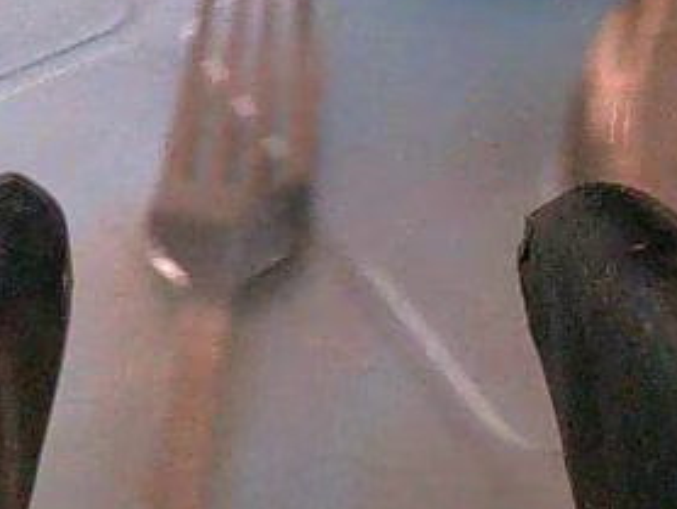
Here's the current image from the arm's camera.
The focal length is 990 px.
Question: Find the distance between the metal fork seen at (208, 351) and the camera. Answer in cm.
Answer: 12.3 centimetres

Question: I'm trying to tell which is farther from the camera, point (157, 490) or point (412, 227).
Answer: point (412, 227)

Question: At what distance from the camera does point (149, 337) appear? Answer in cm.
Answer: 12.4 centimetres

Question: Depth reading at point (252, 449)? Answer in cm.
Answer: 11.5 centimetres

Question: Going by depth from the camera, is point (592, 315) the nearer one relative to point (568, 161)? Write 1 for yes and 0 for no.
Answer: 1

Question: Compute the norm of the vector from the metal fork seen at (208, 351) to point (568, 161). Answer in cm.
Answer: 5.6 centimetres

